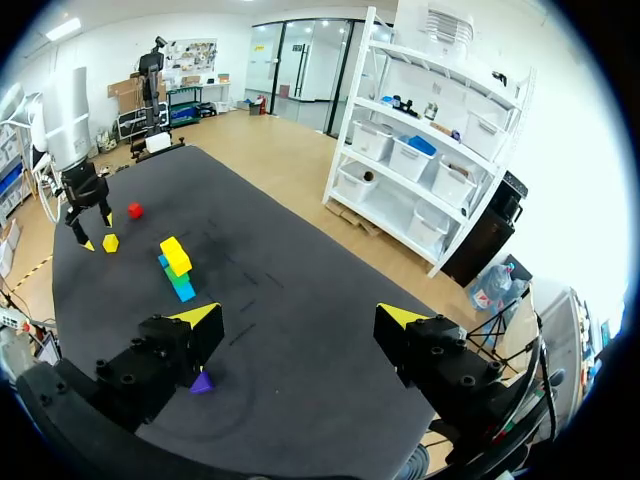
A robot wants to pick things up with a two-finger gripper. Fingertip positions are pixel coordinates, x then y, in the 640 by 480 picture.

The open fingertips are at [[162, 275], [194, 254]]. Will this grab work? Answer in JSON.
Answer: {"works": true}

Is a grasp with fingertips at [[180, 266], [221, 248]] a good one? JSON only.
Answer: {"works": false, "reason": "finger_hits_object"}

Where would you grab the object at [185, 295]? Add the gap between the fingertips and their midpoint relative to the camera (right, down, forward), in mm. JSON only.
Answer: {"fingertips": [[160, 272], [193, 253]], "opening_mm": 72, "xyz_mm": [-224, 51, 315]}

